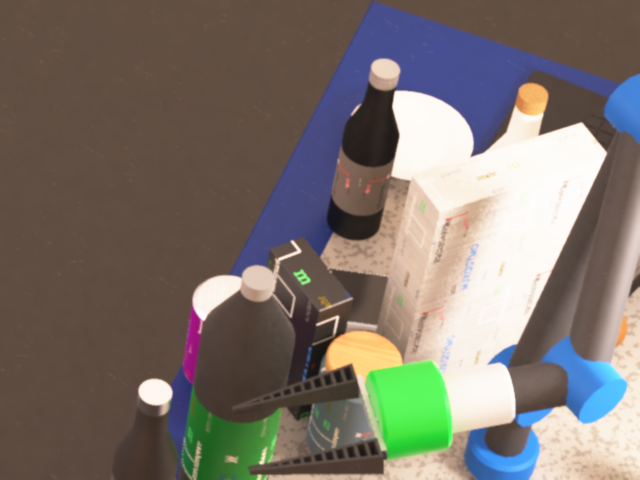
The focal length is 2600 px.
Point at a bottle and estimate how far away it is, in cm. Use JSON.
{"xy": [366, 158], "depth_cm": 276.2}
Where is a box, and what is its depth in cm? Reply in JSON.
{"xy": [483, 247], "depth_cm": 257.4}
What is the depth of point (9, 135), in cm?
386.3
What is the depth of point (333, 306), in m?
2.553
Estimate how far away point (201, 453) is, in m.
2.506
